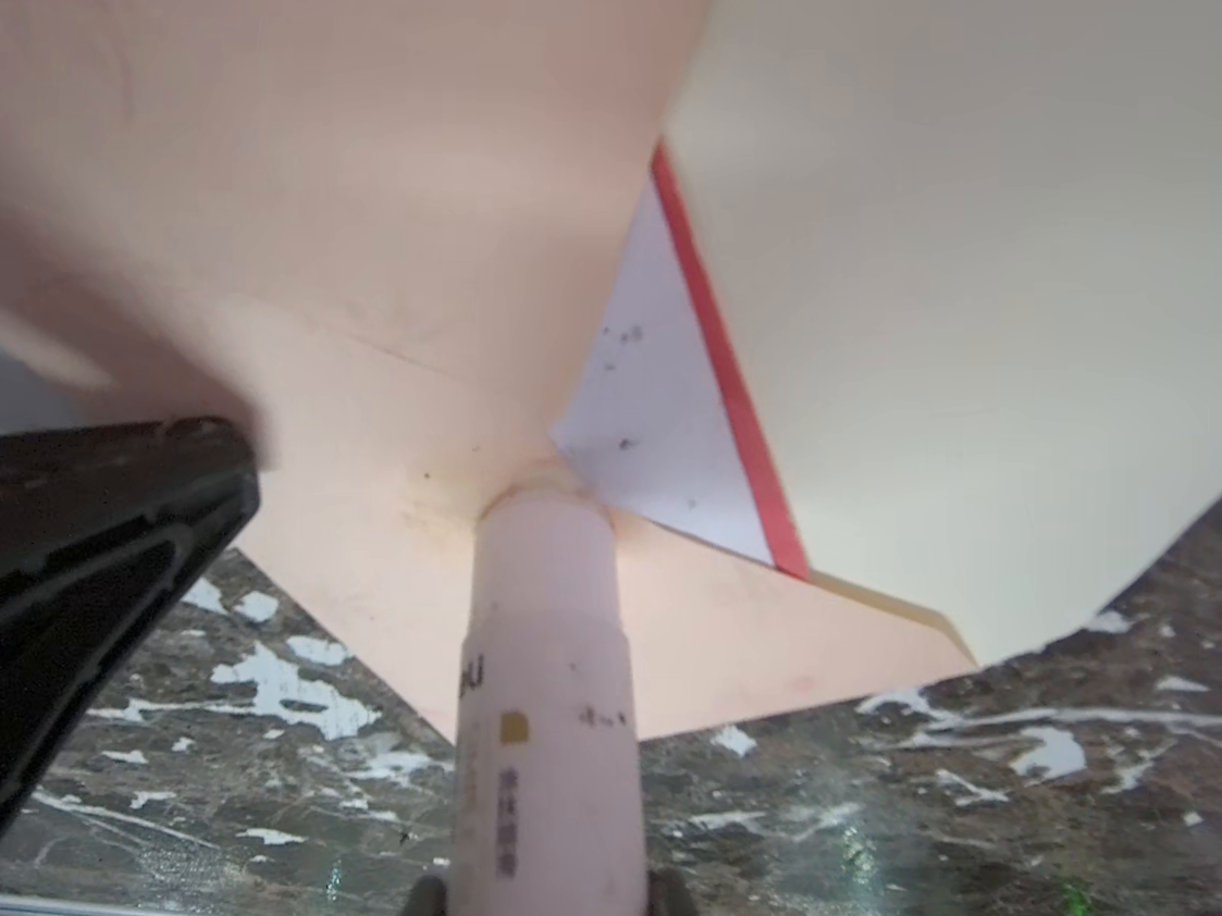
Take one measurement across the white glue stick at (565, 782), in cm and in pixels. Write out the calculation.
Actual size ≈ 2.3 cm
Opposite edges: (457, 784), (640, 782)
Size in pixels = √((640 - 457)² + (784 - 782)²) = 183 px
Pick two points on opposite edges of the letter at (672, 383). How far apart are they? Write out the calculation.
Actual size ≈ 2.6 cm
Opposite edges: (557, 423), (736, 362)
Size in pixels = √((736 - 557)² + (423 - 362)²) = 189 px
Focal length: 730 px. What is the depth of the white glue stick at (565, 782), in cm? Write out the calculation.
Distance from the camera = focal length · actual size / size in pixels = 730 · 2.3 / 183 = 9.2 cm
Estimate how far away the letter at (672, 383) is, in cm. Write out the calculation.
Distance from the camera = focal length · actual size / size in pixels = 730 · 2.6 / 189 = 10.0 cm
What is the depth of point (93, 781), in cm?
20.4
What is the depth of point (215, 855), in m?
0.241
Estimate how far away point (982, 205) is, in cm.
8.1
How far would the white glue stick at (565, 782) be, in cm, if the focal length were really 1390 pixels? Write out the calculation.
Distance from the camera = focal length · actual size / size in pixels = 1390 · 2.3 / 183 = 17.5 cm
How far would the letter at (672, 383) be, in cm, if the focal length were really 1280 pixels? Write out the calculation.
Distance from the camera = focal length · actual size / size in pixels = 1280 · 2.6 / 189 = 17.6 cm
